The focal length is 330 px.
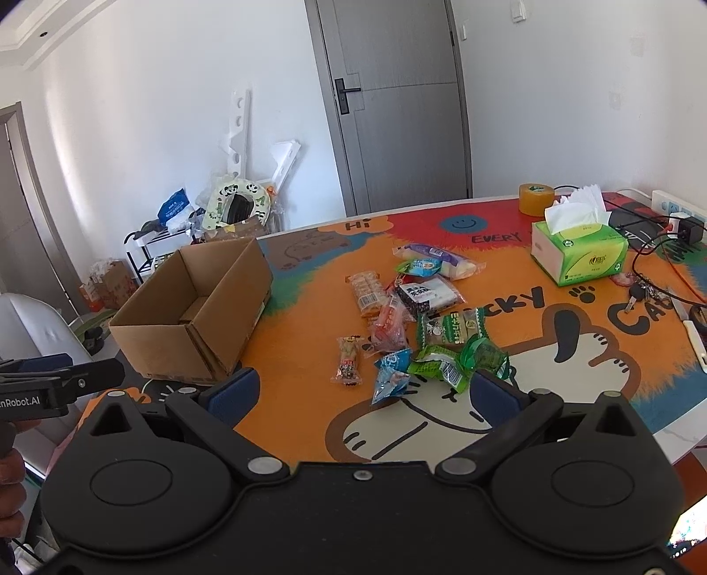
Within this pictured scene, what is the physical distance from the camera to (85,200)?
1886mm

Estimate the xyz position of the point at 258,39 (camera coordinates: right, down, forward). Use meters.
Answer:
(-0.630, -1.523, 1.487)

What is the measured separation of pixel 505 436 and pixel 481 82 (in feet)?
6.324

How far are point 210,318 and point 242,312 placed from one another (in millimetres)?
66

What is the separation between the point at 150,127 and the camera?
1691 millimetres

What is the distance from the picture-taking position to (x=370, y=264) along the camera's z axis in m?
0.545

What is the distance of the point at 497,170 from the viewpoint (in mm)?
1620

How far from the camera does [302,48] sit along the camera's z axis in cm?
155.6

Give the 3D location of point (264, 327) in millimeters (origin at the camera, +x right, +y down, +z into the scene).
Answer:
(-138, 50, 448)

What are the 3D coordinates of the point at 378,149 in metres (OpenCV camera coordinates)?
(0.099, -0.896, 1.945)

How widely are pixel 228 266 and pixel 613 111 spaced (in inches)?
41.43

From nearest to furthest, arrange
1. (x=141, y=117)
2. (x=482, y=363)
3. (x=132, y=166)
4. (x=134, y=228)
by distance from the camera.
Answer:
(x=482, y=363), (x=141, y=117), (x=132, y=166), (x=134, y=228)

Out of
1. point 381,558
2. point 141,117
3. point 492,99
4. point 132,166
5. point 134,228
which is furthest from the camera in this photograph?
point 134,228

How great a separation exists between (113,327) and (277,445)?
0.254m

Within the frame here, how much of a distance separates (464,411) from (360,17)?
2110mm

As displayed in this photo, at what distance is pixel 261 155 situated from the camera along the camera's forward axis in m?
1.904

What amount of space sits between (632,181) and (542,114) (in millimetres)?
533

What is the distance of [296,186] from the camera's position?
203.9 centimetres

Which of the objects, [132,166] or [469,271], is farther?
[132,166]

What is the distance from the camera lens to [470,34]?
1.347 m

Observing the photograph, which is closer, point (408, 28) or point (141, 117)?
point (408, 28)

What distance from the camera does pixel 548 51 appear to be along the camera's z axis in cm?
80.9
